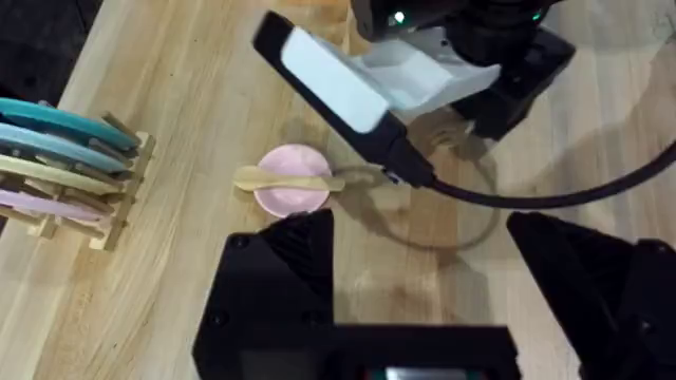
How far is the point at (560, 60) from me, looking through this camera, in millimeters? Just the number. 273
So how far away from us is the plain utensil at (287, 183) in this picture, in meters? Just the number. 0.379
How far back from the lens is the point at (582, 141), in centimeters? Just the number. 39.5
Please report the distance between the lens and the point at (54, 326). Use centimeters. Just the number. 35.6
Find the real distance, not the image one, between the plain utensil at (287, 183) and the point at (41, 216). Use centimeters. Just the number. 24.2
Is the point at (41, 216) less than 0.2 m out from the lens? no
